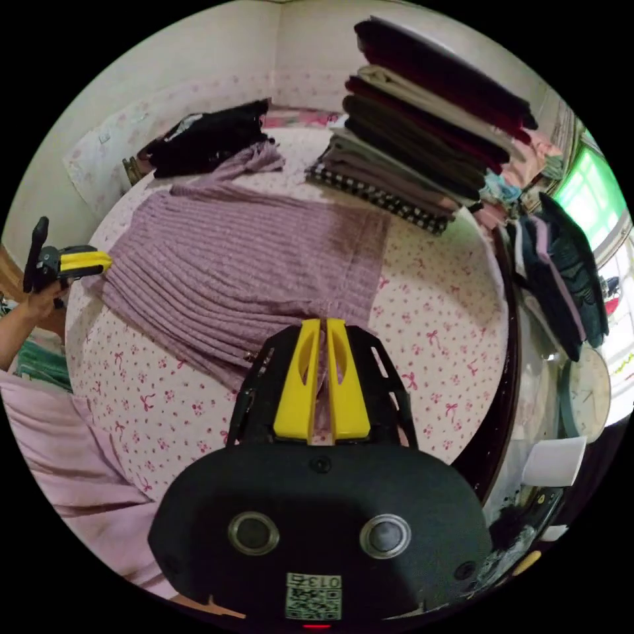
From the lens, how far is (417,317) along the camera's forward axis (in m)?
0.31

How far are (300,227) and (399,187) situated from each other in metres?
0.27

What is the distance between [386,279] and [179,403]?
1.362 ft

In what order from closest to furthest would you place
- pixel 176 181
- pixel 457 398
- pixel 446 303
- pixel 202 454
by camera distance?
pixel 202 454 < pixel 457 398 < pixel 446 303 < pixel 176 181

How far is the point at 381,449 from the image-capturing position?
48 mm

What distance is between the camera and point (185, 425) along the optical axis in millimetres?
210

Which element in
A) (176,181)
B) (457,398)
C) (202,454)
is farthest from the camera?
(176,181)

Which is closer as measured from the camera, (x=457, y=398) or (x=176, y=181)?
(x=457, y=398)

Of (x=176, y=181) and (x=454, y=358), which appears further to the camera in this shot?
(x=176, y=181)

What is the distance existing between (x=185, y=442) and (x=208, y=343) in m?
0.16

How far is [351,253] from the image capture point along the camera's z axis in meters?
0.35

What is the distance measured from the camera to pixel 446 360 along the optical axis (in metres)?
0.29

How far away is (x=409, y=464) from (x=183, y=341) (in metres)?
0.32

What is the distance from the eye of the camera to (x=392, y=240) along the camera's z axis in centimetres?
37.8

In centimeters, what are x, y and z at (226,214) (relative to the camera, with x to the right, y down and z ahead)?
(-21.3, -25.1, 36.2)

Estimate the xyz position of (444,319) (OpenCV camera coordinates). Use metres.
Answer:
(0.253, -0.006, 0.318)

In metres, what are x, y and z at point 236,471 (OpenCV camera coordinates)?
(-0.024, 0.044, 0.041)

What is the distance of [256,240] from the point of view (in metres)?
0.34

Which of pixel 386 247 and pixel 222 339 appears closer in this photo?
pixel 222 339

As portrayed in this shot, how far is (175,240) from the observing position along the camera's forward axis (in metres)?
0.33

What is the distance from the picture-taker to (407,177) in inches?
13.49

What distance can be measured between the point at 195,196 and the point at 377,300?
0.54 meters

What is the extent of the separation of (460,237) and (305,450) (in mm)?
661
